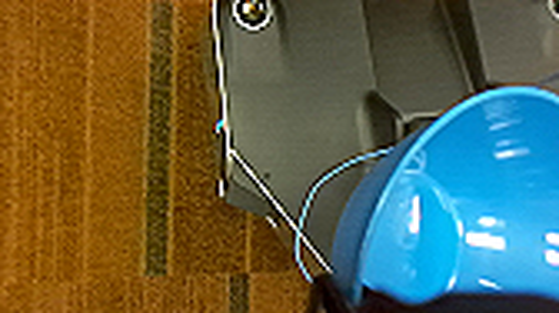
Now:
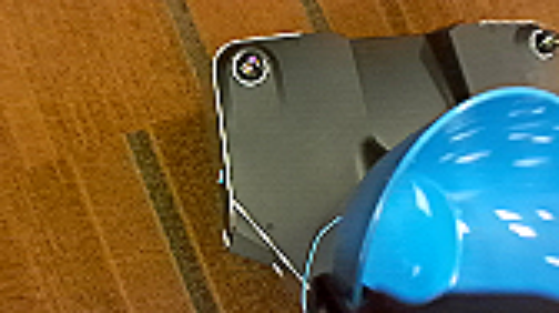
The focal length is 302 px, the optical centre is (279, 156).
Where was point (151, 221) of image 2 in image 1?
[141, 87]
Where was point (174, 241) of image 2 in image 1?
[155, 116]
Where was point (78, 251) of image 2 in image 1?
[62, 83]
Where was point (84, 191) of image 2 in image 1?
[91, 31]
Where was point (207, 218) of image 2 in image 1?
[194, 109]
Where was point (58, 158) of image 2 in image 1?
out of view
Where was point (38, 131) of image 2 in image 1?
out of view
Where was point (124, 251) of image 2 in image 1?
[105, 103]
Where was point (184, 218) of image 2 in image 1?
[173, 99]
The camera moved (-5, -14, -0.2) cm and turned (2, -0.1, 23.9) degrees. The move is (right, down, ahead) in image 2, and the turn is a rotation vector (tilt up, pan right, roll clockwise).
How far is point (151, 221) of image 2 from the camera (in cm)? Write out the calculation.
Match in image 1: (141, 87)
Lens distortion: small
Corrected for the turn = (141, 87) rotated by (-2, 0.1, -23.9) degrees = (128, 159)
Disparity in y = 159 - 221 = -62 px
Pixels from centre = 159 - 156 = 3 px
Depth = (focal length · move down - pixels from centre · move ahead) / disparity = (302 · (-14) - 3 · (-0.2)) / (-62) = (-4228 - (-0.6)) / (-62) = -4227.4 / (-62) = 68.2 cm
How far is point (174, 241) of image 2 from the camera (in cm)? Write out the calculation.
Match in image 1: (155, 116)
Lens distortion: small
Corrected for the turn = (155, 116) rotated by (-2, 0.1, -23.9) degrees = (152, 180)
Disparity in y = 180 - 241 = -61 px
Pixels from centre = 180 - 156 = 24 px
Depth = (focal length · move down - pixels from centre · move ahead) / disparity = (302 · (-14) - 24 · (-0.2)) / (-61) = (-4228 - (-4.8)) / (-61) = -4223.2 / (-61) = 69.2 cm
